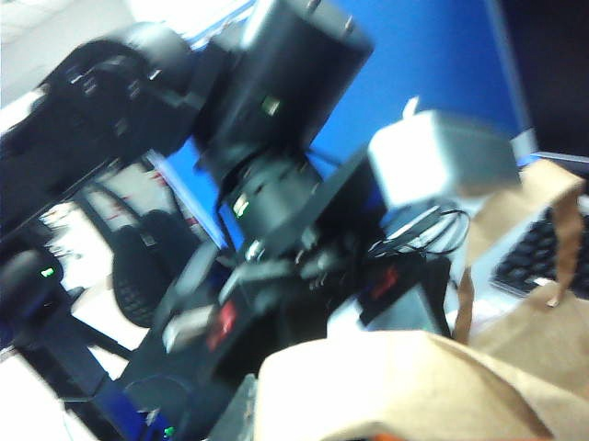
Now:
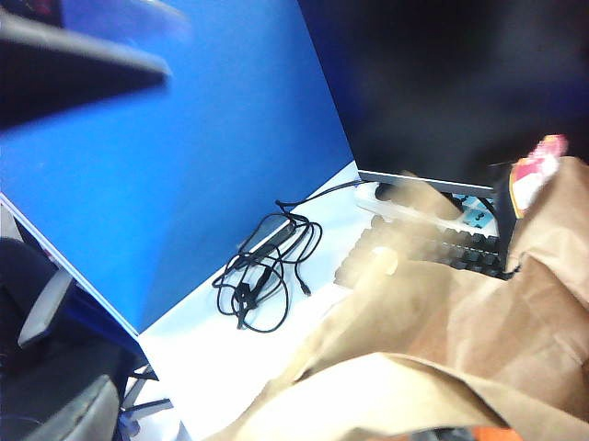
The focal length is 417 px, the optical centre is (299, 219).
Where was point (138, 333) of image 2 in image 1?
hidden
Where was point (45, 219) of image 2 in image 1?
[202, 196]
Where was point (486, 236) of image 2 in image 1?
out of view
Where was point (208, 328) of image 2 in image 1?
[344, 314]
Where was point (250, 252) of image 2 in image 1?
[389, 239]
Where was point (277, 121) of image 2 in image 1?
[426, 98]
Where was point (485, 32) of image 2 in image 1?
out of view
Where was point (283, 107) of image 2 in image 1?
[435, 82]
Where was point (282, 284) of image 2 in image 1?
hidden
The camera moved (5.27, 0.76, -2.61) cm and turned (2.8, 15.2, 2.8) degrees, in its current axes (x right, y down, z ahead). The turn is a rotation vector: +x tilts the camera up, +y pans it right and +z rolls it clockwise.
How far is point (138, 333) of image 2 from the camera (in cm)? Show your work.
Same point in image 1: hidden, so can't triangulate
Estimated depth ≈ 74.6 cm
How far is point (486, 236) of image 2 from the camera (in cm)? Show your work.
Same point in image 1: out of view, so can't triangulate
Estimated depth ≈ 56.3 cm
